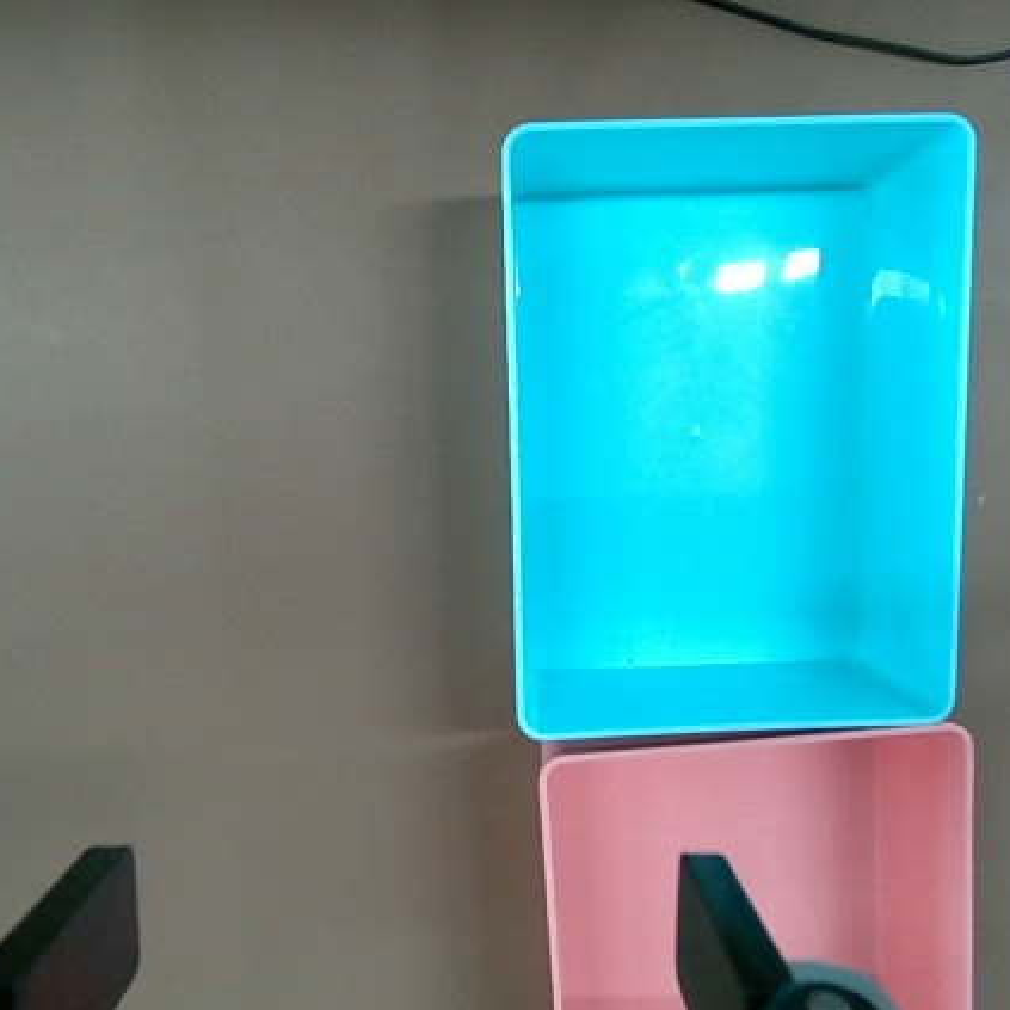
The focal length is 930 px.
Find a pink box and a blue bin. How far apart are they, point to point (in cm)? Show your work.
Pink box: at (844, 832), depth ~ 61.3 cm
Blue bin: at (738, 294), depth ~ 57.4 cm
Offset in the image plane ~ 35.7 cm
Depth offset = 61.3 - 57.4 = 3.9 cm
Distance = sqrt(offset in the image plane**2 + depth offset**2) = sqrt(35.7**2 + 3.9**2) = 35.9 cm
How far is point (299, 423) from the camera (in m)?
0.576
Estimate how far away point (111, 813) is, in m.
0.604
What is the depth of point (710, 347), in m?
0.578
